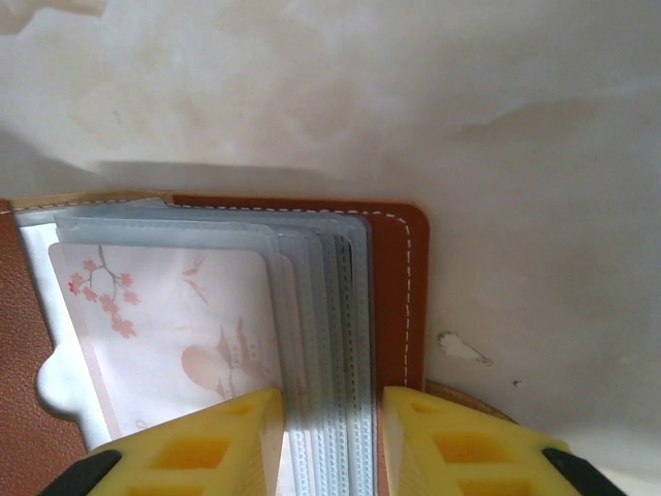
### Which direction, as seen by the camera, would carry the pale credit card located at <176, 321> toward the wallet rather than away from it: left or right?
right

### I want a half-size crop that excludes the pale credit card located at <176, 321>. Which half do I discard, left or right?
left

